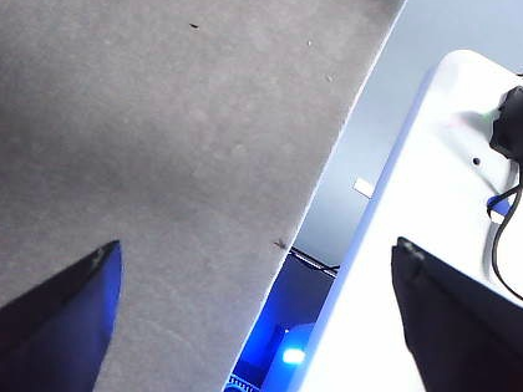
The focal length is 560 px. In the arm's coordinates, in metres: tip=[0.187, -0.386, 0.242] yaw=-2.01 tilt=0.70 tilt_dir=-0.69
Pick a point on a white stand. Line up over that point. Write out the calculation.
White stand: pixel (497, 254)
Spot straight below the gripper: (185, 301)
Error right in the image ~ 0.217 m
Error up in the image ~ 0.032 m
Image right, in the arm's axes = (cos(yaw), sin(yaw)) = (cos(-2.01), sin(-2.01)) = (-0.425, -0.905)
Image up, in the arm's axes = (-sin(yaw), cos(yaw)) = (0.905, -0.425)
Move = error right * image right + error up * image up = 0.217 * (-0.425, -0.905) + 0.032 * (0.905, -0.425) = (-0.063, -0.210) m
Goal = tip + move = (0.187, -0.386) + (-0.063, -0.210) = (0.124, -0.596) m
Length of the move = sqrt((-0.063)**2 + (-0.210)**2) = 0.219 m
Already lined up (within 0.02 m)? 0.219 >= 0.02, so no
